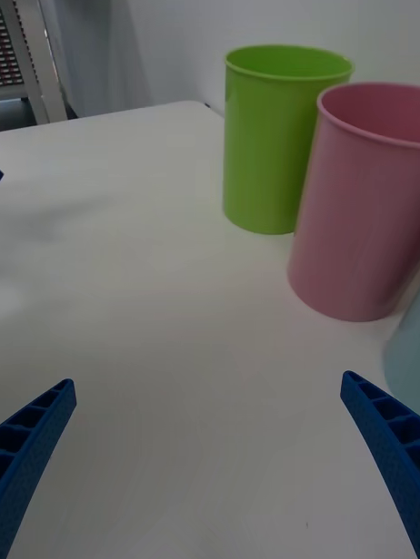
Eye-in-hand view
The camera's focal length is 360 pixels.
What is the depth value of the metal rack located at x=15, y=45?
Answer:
In camera coordinates, the metal rack located at x=15, y=45 has a depth of 208.6 cm.
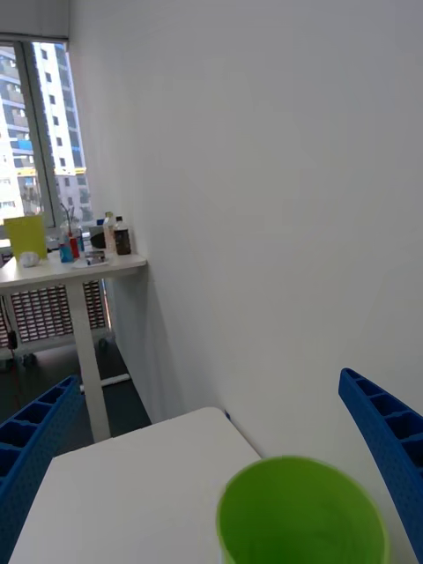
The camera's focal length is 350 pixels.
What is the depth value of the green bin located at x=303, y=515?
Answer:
In camera coordinates, the green bin located at x=303, y=515 has a depth of 42.4 cm.
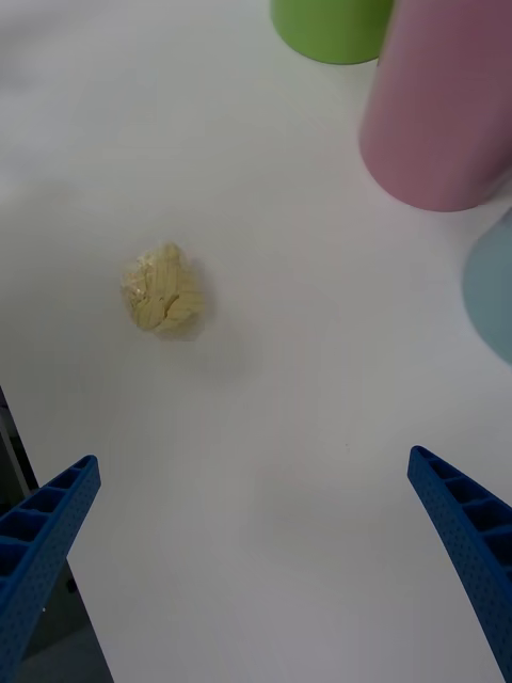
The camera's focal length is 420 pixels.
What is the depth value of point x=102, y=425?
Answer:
In camera coordinates, point x=102, y=425 has a depth of 34.9 cm.
